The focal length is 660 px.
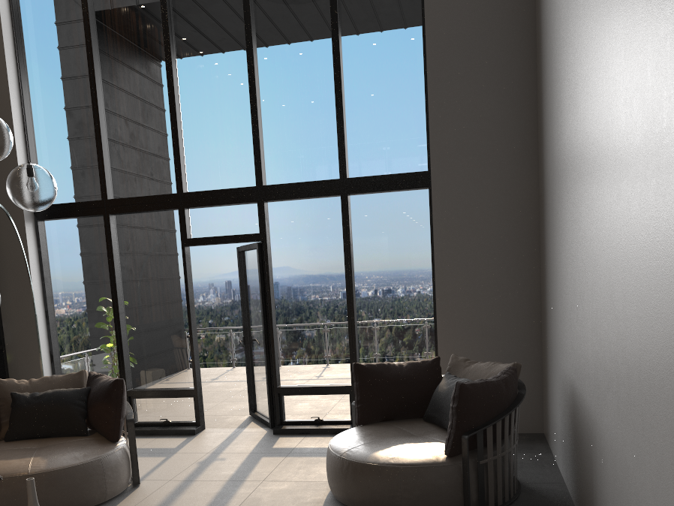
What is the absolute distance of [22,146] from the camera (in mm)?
7220

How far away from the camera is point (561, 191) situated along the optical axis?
4.65 metres

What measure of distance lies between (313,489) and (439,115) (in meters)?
3.53

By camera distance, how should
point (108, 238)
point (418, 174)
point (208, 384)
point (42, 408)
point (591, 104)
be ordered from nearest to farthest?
point (591, 104) → point (42, 408) → point (418, 174) → point (108, 238) → point (208, 384)

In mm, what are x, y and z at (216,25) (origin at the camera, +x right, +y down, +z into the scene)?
(-1201, -2231, 6981)

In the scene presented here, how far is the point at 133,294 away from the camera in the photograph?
7.14 meters

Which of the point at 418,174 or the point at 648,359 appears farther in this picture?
the point at 418,174

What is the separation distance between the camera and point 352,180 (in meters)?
6.58

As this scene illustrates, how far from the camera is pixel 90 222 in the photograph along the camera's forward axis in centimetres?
725

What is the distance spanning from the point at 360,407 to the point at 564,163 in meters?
2.31

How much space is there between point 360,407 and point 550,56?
2.99m

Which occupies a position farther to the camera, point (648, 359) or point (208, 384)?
point (208, 384)

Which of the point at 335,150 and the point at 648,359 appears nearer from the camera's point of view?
the point at 648,359

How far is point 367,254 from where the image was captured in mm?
6641

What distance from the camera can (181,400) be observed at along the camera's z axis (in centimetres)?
700

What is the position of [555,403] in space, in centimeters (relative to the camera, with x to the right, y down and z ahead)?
(173, 118, 508)

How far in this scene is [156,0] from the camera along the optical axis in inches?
280

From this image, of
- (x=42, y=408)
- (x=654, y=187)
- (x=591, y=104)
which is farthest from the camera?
(x=42, y=408)

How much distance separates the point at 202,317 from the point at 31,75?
18.3m

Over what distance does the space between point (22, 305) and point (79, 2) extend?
321 cm

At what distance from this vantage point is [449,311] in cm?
620

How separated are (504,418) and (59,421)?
11.5 feet

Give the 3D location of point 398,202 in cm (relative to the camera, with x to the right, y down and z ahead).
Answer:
(61, -48, 659)
